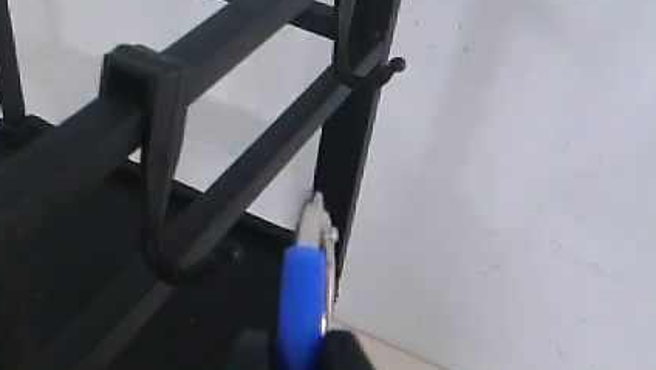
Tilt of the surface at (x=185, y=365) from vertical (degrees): 80
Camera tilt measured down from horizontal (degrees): 40
